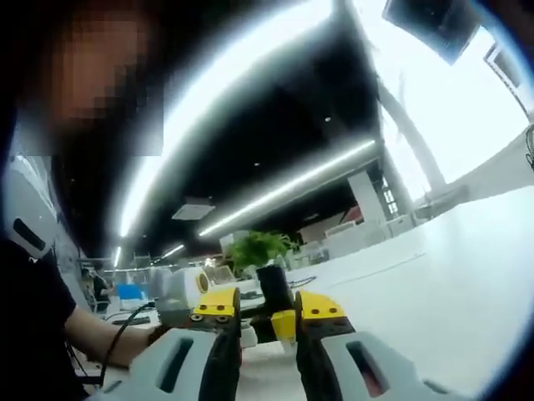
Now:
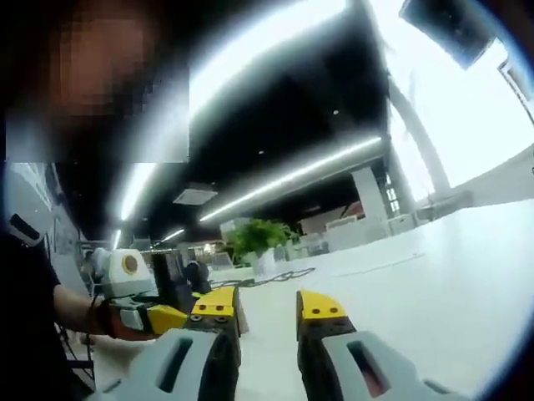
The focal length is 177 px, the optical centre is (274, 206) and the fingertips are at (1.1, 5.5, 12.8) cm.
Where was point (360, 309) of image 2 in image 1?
[361, 313]
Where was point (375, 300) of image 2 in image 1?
[376, 303]
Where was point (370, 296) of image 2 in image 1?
[371, 299]
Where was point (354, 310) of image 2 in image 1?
[354, 313]
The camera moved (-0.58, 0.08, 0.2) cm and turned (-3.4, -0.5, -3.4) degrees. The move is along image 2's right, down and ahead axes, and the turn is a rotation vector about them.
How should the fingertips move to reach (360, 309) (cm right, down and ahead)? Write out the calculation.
Same point in image 1: (361, 313)
Lens distortion: too large to triangulate
Estimated depth ≈ 22.4 cm
Right of the camera ≈ 13.8 cm
Down from the camera ≈ 16.5 cm
From the fingertips = (right, down, depth) − fingertips = (13.8, 16.5, 22.4) − (1.1, 5.5, 12.8) = (12.7, 11.0, 9.6) cm
Between the fingers? no
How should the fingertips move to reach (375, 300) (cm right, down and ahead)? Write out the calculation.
Same point in image 1: (376, 303)
Lens distortion: too large to triangulate
Estimated depth ≈ 23.4 cm
Right of the camera ≈ 17.0 cm
Down from the camera ≈ 15.9 cm
From the fingertips = (right, down, depth) − fingertips = (17.0, 15.9, 23.4) − (1.1, 5.5, 12.8) = (15.9, 10.4, 10.6) cm
Between the fingers? no
